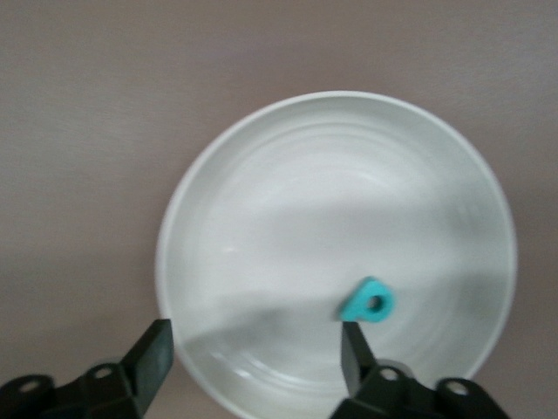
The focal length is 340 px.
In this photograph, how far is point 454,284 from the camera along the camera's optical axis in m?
0.21

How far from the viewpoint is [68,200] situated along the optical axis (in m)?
0.20

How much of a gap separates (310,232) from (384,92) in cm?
9.5

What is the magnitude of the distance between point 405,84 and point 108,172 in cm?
18.5

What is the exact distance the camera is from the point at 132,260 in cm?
20.7

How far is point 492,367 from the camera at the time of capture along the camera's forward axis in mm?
220

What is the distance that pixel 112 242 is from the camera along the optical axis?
20.6 centimetres

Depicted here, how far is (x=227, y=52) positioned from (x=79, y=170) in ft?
0.37

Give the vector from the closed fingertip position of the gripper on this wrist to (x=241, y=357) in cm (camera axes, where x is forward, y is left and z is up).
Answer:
(4.3, 1.3, -3.0)

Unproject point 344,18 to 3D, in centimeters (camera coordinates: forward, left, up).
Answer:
(19.5, -3.7, 11.2)

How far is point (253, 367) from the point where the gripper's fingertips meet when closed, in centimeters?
5.8

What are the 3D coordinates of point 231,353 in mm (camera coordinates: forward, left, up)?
(205, 30, -87)

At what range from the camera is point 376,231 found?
206mm

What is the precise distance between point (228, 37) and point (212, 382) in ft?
0.66

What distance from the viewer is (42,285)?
0.681ft

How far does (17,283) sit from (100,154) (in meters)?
0.10

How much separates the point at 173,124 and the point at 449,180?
0.17 meters

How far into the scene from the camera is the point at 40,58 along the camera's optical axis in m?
0.19

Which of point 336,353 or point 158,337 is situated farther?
point 336,353

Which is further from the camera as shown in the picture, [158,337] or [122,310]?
[122,310]

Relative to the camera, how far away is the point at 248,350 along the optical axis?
0.21m

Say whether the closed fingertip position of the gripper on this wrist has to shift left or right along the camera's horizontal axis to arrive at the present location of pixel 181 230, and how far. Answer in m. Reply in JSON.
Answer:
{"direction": "left", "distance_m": 0.044}

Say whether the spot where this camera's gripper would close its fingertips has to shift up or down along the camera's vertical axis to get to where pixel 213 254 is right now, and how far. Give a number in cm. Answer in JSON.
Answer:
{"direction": "up", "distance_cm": 3.4}

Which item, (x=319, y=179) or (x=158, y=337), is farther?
(x=319, y=179)

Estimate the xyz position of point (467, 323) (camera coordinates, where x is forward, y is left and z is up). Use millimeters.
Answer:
(203, -113, -68)
